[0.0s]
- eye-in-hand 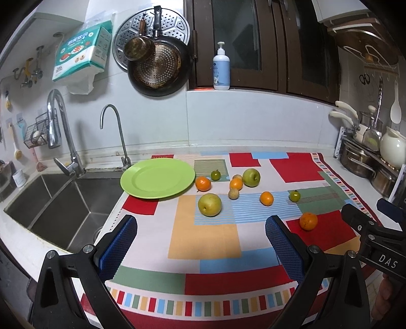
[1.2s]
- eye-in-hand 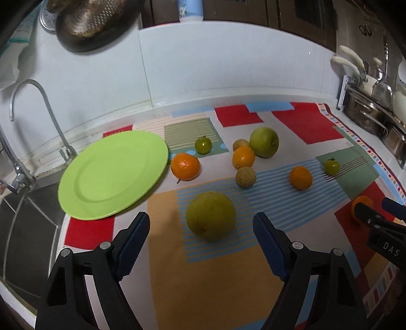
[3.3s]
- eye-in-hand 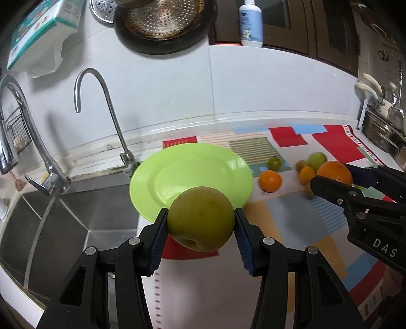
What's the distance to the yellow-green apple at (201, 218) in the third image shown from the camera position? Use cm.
~8.9 cm

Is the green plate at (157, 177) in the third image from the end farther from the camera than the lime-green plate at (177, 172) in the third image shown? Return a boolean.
true

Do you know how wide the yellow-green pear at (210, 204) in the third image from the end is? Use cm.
~4.9 cm

